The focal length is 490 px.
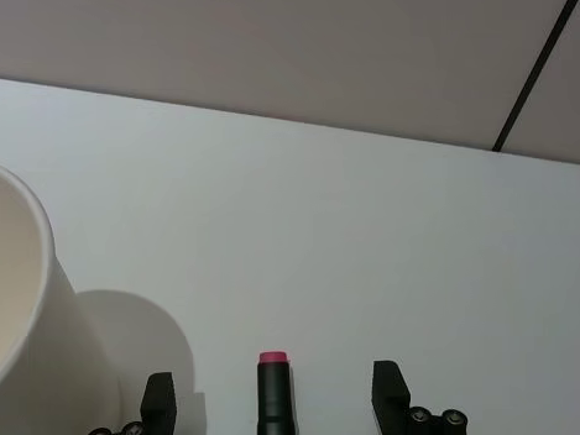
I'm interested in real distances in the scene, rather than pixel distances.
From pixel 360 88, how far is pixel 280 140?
5.6 cm

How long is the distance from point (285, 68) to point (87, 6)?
116 millimetres

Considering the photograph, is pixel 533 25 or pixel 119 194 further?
pixel 119 194

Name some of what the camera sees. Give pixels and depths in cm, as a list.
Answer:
- red-tipped pen [272,387]: 20.3 cm

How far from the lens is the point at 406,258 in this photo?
256 mm

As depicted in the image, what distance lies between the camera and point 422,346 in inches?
8.98

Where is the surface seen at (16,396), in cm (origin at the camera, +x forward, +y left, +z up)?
(10.7, 6.4, -4.2)

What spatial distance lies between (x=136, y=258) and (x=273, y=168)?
0.307 ft

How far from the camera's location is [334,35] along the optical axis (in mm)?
249

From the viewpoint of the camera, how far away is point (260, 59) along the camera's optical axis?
10.68 inches

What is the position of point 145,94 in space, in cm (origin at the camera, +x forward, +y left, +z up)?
(31.3, 9.4, 8.0)

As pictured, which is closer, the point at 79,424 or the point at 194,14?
the point at 79,424

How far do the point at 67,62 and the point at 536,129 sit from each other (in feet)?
0.918

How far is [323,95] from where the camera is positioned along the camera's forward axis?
28.2cm

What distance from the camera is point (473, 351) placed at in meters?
0.227

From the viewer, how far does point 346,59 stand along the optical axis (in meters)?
0.258

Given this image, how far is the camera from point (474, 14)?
8.78 inches

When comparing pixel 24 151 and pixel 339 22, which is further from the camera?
pixel 24 151
